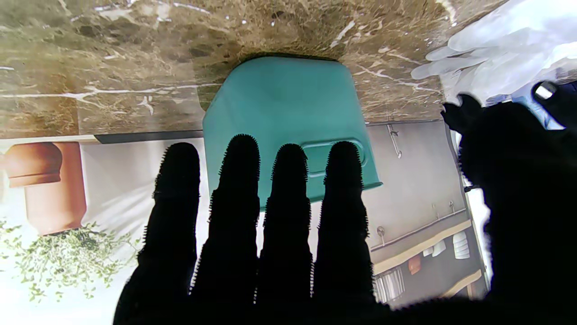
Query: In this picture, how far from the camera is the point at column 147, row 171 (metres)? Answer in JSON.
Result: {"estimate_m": 0.500}
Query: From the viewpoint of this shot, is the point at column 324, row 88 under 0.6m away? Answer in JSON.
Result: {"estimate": true}
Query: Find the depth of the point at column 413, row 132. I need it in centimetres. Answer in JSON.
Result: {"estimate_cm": 94.0}
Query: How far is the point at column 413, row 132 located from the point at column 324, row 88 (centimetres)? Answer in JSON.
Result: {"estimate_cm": 83.0}
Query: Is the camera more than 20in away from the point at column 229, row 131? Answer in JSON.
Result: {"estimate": false}
